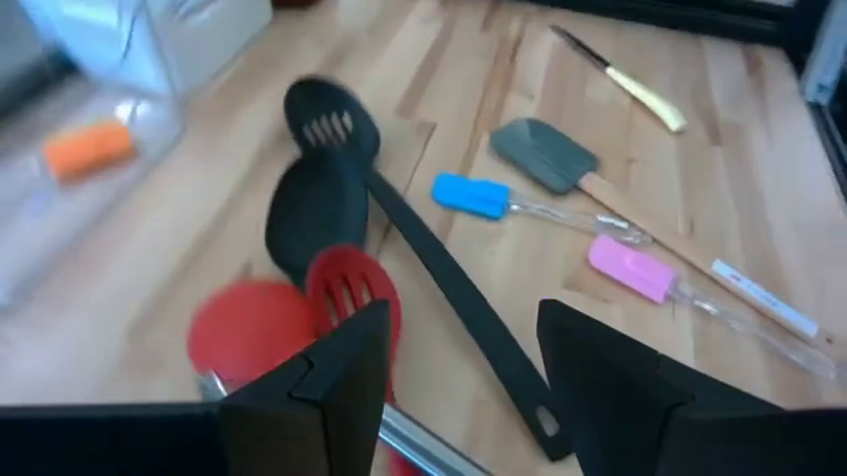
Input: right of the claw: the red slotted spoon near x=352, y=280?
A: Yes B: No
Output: B
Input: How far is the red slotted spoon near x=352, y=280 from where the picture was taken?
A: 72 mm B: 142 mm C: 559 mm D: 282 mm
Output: D
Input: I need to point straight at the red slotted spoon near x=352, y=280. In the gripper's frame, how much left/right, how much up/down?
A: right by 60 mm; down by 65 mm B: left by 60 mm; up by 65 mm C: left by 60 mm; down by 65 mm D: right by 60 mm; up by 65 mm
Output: C
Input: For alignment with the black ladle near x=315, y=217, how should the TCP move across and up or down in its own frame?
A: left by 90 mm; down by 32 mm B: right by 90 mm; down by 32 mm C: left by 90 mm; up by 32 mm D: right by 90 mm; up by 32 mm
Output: A
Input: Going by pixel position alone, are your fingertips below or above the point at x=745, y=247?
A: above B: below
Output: B
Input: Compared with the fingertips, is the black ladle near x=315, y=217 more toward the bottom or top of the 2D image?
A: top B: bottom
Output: A
